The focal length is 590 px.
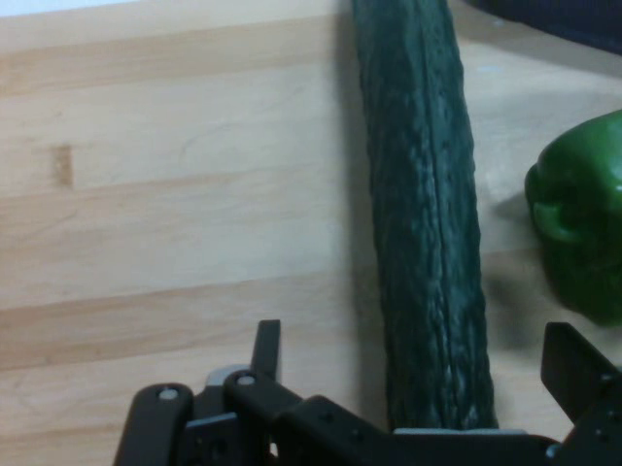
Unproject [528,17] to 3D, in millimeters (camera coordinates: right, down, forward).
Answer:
(92, -91, 252)

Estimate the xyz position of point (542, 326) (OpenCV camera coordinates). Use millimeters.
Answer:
(87, 36, 223)

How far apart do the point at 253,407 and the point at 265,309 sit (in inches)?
4.29

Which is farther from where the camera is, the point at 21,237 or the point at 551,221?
the point at 21,237

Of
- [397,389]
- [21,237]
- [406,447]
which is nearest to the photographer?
[406,447]

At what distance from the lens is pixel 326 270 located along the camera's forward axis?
230 millimetres

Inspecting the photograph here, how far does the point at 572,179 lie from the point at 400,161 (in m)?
0.054

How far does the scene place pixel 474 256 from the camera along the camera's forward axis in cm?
19.3

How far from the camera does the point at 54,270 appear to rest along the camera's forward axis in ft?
0.764

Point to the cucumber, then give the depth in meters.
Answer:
(428, 223), 0.190 meters

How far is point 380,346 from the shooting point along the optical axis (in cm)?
22.2

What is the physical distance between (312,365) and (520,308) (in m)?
0.082

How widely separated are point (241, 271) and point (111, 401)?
0.067 m

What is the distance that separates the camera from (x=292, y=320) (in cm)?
22.5

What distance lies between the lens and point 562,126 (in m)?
0.244

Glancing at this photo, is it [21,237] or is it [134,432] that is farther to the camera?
[21,237]

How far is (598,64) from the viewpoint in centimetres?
25.1

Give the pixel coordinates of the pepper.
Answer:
(584, 233)

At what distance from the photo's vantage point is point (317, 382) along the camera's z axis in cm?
21.9
